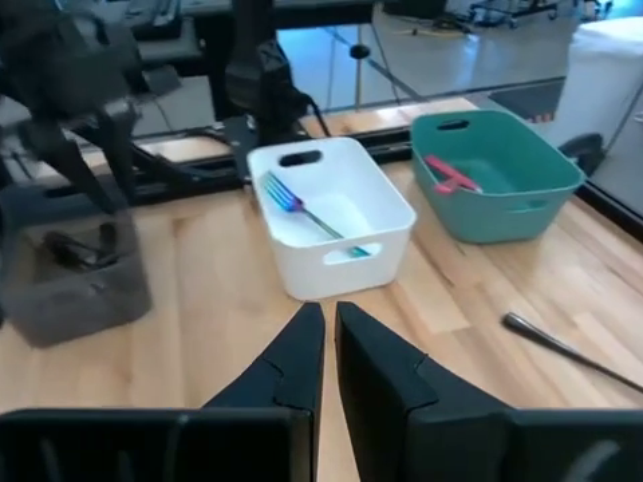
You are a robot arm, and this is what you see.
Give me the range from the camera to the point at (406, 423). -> 0.064 m
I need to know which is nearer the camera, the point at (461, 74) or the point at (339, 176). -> The point at (339, 176)
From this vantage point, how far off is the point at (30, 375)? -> 0.374 m
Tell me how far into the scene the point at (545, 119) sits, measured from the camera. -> 2.694 m
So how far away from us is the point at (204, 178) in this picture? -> 0.587 m
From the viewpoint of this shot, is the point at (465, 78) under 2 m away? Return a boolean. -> False
